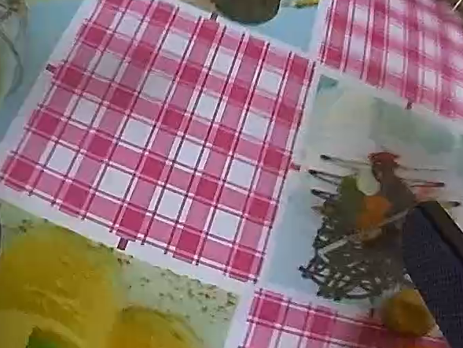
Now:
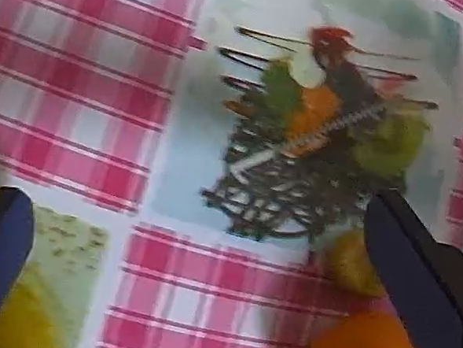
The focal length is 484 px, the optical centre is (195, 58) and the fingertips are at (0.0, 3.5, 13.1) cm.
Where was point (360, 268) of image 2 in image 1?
[407, 316]
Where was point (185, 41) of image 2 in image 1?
[286, 165]
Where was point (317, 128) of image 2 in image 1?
[375, 223]
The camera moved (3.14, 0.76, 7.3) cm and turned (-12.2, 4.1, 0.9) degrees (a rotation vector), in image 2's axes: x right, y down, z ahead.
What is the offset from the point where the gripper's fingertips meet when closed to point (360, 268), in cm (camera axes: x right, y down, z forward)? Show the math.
In image 1: (407, 316)
Lens distortion: too large to triangulate
Estimated depth ~ 13.9 cm
Right of the camera ~ 5.3 cm
Down from the camera ~ 6.8 cm
From the fingertips = (right, down, depth) - fingertips = (5.3, 6.8, 13.9) - (0.0, 3.5, 13.1) = (5.3, 3.3, 0.8) cm
Would closing now pinch that exact spot? no
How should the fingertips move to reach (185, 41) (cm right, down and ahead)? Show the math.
In image 1: (286, 165)
Lens distortion: small
Without the rotation = (286, 165) rotated by (12.2, -4.1, -0.9) degrees = (250, 59)
Parallax in x = 250 - 185 = 65 px
Pixels from centre = 250 - 195 = 55 px
Depth = (focal length * move right - pixels from centre * move ahead) / parallax = (484 * 3.14 - 55 * 7.3) / 65 = (1519.76 - 401.5) / 65 = 1118.26 / 65 = 17.2 cm
Right of the camera = (x - centre x) * depth / focal length = (185 - 195) * 17.2 / 484 = -0.4 cm
Down from the camera = (y - centre y) * depth / focal length = (41 - 58) * 17.2 / 484 = -0.6 cm
From the fingertips = (right, down, depth) - fingertips = (-0.4, -0.6, 17.2) - (0.0, 3.5, 13.1) = (-0.4, -4.1, 4.1) cm
Would closing now pinch that exact spot? no
